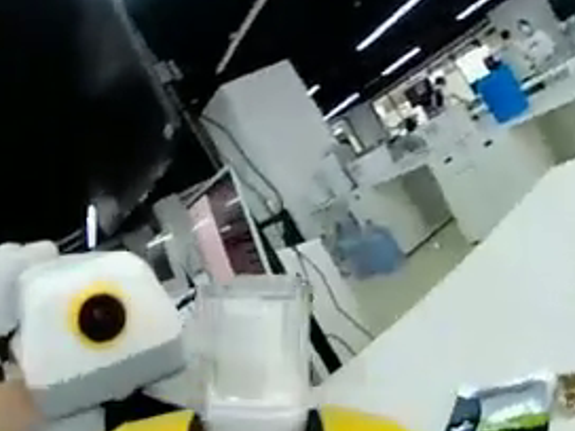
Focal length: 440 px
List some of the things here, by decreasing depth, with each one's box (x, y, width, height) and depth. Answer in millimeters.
white cabinet: [431, 125, 121, 118], 2648 mm
blue box: [474, 63, 54, 60], 2536 mm

